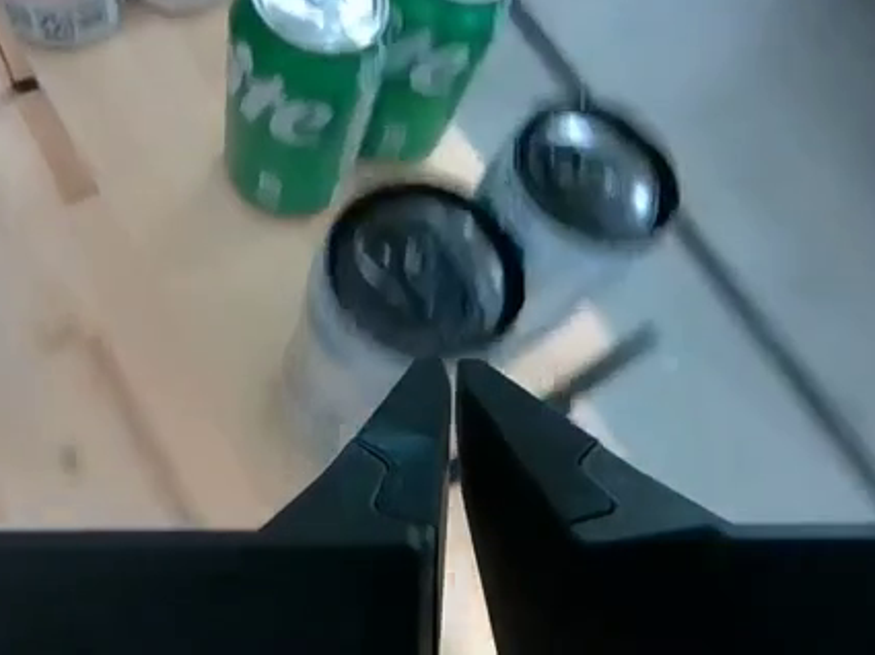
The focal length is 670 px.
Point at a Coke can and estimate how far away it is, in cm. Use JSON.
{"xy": [577, 192], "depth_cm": 19.7}
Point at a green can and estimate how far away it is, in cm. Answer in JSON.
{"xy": [307, 15], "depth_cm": 24.3}
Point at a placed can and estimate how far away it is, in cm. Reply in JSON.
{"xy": [416, 281], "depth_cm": 17.3}
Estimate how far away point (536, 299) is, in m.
0.210
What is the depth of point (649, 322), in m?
1.557
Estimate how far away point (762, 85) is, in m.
1.983
